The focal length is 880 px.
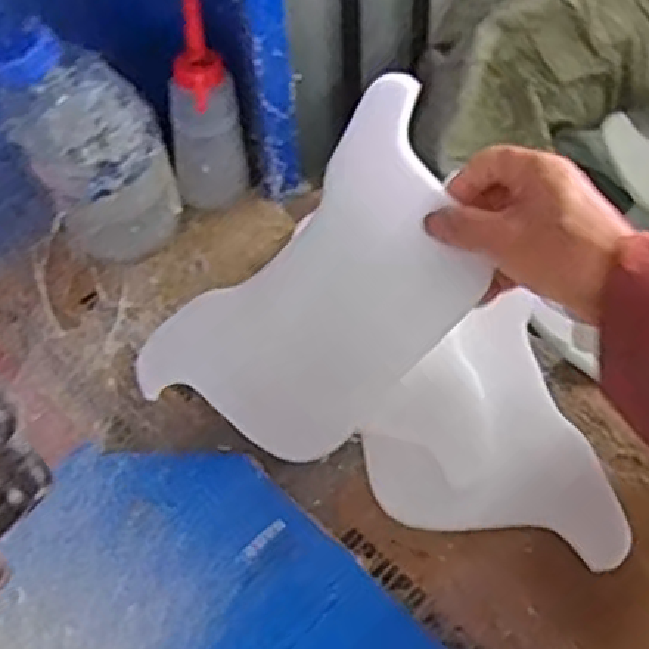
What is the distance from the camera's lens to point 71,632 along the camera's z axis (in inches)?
18.61

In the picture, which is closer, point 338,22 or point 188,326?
point 188,326

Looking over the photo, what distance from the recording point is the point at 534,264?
1.485 ft

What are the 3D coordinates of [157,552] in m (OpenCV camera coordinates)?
(-0.094, 0.128, 0.493)

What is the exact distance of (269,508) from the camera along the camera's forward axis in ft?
1.665

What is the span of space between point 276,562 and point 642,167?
0.427 metres

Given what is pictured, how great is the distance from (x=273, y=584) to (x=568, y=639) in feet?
0.522

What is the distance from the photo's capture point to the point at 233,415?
536 mm

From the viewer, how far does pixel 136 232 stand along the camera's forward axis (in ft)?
1.941

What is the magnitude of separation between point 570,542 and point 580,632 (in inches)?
1.92

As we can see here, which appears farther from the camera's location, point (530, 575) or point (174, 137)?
point (174, 137)

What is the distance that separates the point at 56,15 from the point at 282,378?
0.265m

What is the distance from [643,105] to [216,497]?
0.487 m

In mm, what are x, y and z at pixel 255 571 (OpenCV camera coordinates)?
(-38, 136, 485)

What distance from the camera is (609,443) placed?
0.536 metres

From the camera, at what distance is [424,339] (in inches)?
21.51

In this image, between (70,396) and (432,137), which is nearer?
(70,396)

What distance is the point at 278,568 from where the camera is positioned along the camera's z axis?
48.7 centimetres

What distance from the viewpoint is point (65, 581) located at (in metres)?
0.489

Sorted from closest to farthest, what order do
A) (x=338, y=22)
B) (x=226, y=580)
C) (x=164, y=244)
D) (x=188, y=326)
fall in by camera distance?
(x=226, y=580)
(x=188, y=326)
(x=164, y=244)
(x=338, y=22)

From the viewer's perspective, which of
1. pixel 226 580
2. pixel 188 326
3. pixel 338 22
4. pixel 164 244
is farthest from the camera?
pixel 338 22

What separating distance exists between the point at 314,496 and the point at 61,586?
0.150 m

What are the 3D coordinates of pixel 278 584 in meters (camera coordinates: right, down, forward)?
(-0.025, 0.143, 0.482)
